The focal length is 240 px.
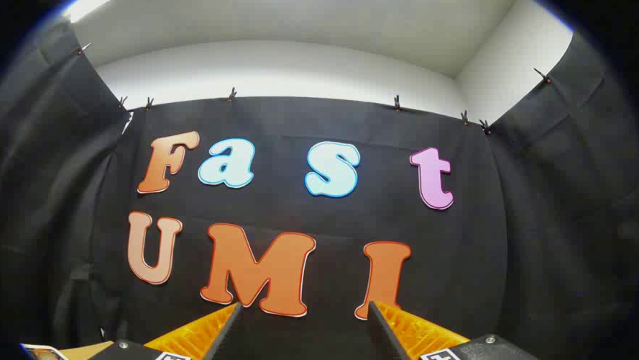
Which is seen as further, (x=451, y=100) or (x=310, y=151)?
(x=451, y=100)

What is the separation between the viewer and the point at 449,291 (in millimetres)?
588

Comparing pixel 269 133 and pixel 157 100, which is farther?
pixel 157 100

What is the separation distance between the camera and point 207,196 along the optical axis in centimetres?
77.5

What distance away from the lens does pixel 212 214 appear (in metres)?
0.738

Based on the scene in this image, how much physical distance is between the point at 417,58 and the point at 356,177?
205.9cm

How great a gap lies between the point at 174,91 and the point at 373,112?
66.37 inches

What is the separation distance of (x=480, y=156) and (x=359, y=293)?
2.688ft

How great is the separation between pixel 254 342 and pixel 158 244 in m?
0.532

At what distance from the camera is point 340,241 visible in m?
0.679

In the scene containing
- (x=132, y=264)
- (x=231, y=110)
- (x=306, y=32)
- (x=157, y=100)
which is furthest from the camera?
(x=306, y=32)

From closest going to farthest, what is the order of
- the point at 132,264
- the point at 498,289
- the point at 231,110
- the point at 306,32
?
the point at 498,289
the point at 132,264
the point at 231,110
the point at 306,32

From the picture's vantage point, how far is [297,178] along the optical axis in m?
0.786

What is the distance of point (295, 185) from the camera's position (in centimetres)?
77.3

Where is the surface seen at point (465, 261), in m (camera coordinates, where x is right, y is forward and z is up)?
(0.496, 0.637, -0.290)

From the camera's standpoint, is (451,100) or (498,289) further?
(451,100)

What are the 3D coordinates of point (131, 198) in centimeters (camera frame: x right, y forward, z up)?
(-83.2, 80.7, -6.2)

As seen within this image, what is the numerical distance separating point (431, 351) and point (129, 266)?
1.081 metres

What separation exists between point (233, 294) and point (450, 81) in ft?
8.990

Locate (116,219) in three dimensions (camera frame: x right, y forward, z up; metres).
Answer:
(-0.919, 0.765, -0.167)

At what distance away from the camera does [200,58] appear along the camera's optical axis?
179.0 cm

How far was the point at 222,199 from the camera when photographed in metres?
0.766

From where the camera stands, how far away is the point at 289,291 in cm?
60.5
